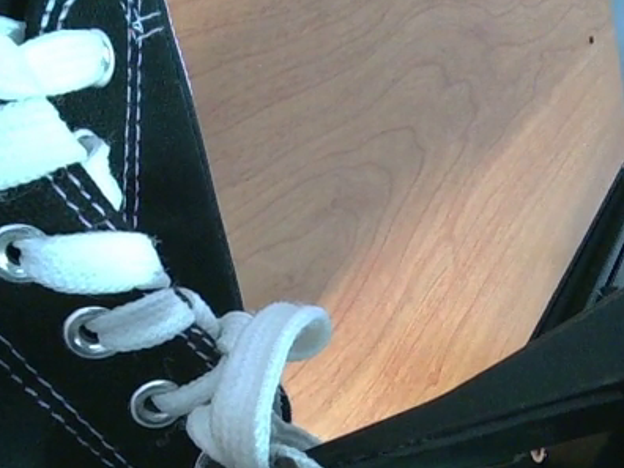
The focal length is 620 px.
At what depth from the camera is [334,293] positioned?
8.14 inches

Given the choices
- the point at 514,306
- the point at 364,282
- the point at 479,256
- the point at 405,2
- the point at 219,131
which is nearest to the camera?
the point at 219,131

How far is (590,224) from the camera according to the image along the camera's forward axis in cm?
44.6

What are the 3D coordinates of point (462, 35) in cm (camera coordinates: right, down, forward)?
(6.8, -9.1, 29.7)

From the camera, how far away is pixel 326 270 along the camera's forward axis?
0.204m

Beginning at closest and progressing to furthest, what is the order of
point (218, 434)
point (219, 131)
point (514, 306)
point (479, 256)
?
point (218, 434), point (219, 131), point (479, 256), point (514, 306)

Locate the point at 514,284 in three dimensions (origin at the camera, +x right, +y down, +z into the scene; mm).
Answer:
(105, 27, 331)

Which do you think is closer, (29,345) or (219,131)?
(29,345)

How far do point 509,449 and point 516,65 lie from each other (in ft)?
0.929

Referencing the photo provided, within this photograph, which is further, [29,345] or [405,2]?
[405,2]

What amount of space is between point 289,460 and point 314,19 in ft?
0.517

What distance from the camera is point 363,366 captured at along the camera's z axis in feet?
0.712

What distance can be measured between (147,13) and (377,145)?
5.16 inches

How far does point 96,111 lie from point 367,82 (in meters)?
0.142

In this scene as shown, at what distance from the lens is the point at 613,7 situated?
0.572 metres

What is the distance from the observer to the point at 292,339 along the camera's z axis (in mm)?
92

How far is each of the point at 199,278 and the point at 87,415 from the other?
40mm

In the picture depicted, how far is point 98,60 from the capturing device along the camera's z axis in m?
0.101

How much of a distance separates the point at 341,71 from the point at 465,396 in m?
0.141

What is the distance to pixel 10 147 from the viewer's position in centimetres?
7.7

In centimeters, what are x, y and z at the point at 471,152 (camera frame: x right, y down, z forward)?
(7.4, -3.8, 29.8)

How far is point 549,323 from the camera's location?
373 mm

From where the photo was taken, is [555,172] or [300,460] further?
[555,172]
